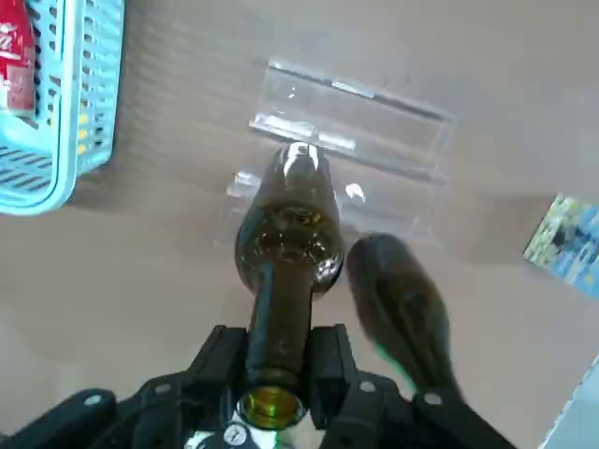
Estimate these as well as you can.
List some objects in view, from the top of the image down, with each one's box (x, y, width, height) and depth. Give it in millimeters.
light blue plastic basket: [0, 0, 124, 215], 367 mm
colorful printed box: [524, 195, 75, 103], 565 mm

